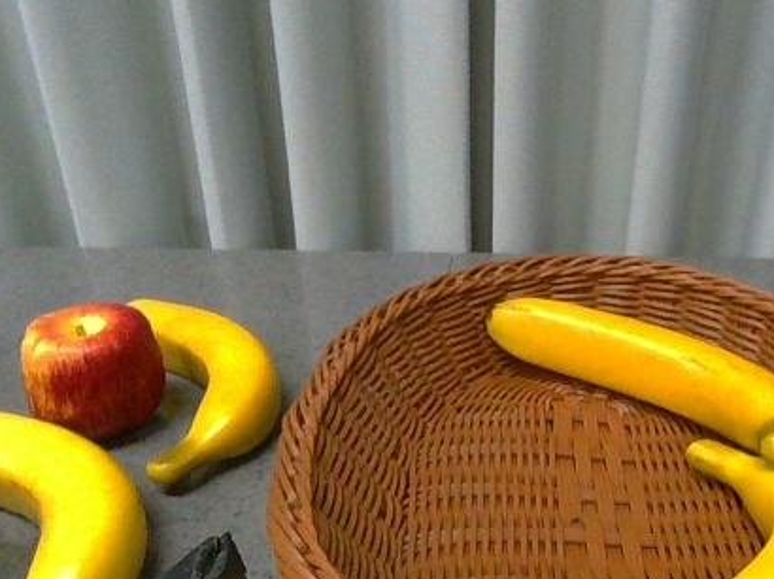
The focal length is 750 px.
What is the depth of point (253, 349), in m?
0.42
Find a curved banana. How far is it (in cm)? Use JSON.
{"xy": [661, 366], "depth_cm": 37.3}
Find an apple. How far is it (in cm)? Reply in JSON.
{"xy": [91, 353], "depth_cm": 36.8}
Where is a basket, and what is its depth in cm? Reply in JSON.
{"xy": [489, 519], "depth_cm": 32.4}
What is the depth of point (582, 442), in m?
0.38
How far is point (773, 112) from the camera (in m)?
0.60
